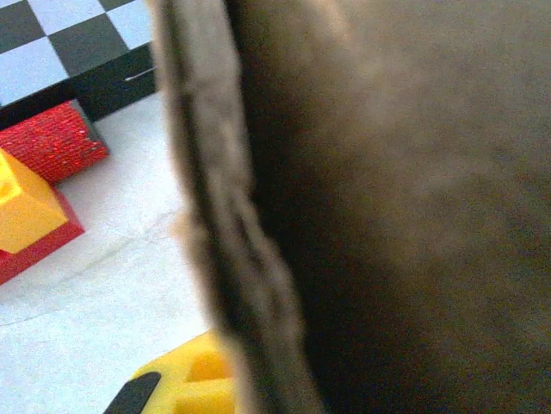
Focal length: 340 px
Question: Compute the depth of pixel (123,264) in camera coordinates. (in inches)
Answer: 8 inches

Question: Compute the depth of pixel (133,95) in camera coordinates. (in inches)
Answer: 9 inches

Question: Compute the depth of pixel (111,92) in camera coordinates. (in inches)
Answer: 9 inches

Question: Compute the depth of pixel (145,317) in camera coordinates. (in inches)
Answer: 7 inches

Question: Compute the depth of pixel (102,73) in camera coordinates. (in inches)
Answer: 8 inches

